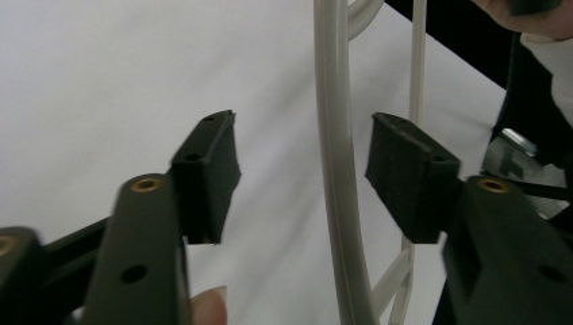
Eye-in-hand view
Q: Let me know the depth of the spot at (442,221). Tell me briefly.
A: Estimated at 8.7 centimetres.
Q: Please compare the spot at (114,157) and the spot at (166,240) and say which is nearer to the camera. Answer in a sentence.
A: I'd say the spot at (166,240).
Q: Camera distance of the spot at (177,163)? Answer in a sentence.
A: The spot at (177,163) sits about 8.0 centimetres away.
Q: Straight-line distance, the spot at (295,167) to the spot at (114,157)? Tell me briefly.
A: Best guess: 14.1 centimetres.
Q: Is the spot at (462,225) in front of the spot at (212,33), as seen from the camera?
A: yes
